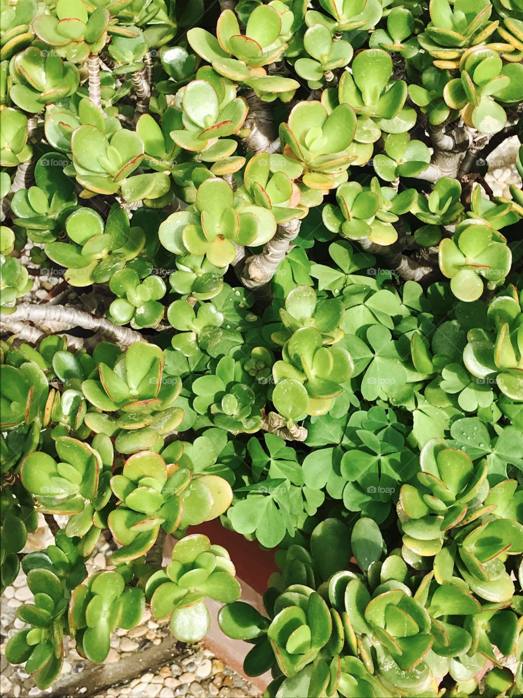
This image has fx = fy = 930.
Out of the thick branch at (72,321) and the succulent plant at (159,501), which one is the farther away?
the thick branch
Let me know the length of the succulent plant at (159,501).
0.080 meters
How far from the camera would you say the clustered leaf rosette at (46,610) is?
0.616 meters
